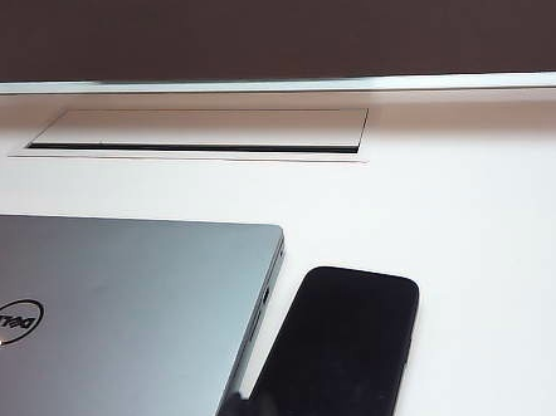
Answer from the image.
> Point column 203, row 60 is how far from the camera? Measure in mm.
I'd estimate 671 millimetres.
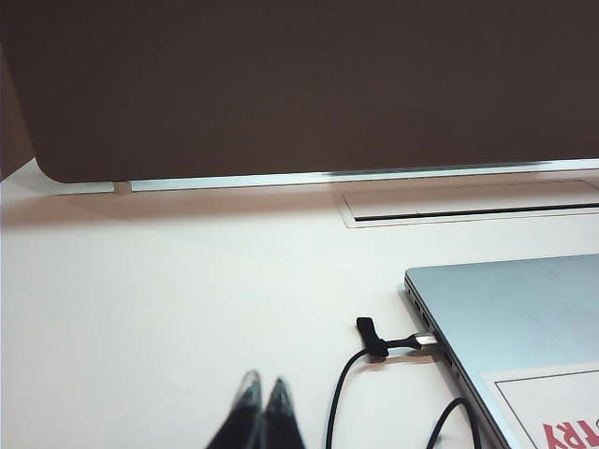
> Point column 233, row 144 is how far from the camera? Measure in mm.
I'd estimate 596 millimetres.
